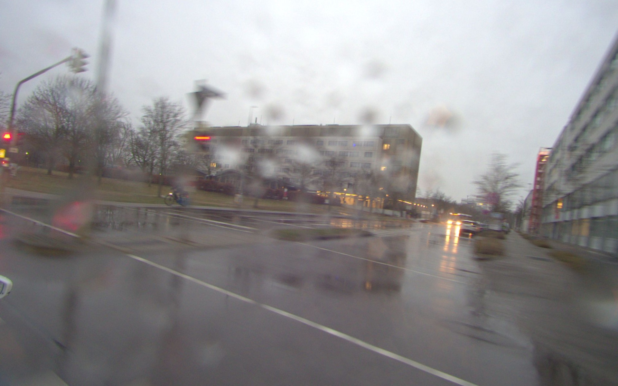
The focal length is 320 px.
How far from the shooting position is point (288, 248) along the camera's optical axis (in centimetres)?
983

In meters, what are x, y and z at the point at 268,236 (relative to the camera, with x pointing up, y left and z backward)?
(-1.25, 1.56, -11.84)

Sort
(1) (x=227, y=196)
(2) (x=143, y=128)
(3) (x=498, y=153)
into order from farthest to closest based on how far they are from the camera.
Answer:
(1) (x=227, y=196) > (2) (x=143, y=128) > (3) (x=498, y=153)

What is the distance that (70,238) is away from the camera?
22.2 ft

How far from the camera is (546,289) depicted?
8715 millimetres

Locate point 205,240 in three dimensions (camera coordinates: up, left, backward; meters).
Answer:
(-1.05, 2.99, -9.06)

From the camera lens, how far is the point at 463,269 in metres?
11.3

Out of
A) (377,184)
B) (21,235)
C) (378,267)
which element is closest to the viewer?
(21,235)

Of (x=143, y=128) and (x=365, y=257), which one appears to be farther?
(x=143, y=128)

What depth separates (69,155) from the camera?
40.5m

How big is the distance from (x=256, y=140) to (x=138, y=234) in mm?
24949

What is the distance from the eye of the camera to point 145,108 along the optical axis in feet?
91.5

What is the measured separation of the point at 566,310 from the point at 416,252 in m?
7.10

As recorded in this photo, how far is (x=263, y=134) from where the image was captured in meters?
34.2

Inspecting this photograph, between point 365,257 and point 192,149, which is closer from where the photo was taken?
point 192,149

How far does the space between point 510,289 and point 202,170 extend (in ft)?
28.4

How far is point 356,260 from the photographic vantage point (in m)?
9.58

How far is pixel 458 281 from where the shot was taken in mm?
8614

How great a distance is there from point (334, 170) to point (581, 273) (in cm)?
3677

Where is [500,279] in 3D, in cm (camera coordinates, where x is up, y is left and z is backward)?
(-228, -578, -966)

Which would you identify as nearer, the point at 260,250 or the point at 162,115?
the point at 260,250

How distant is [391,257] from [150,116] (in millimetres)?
26652

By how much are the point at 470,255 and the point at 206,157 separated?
13381 millimetres
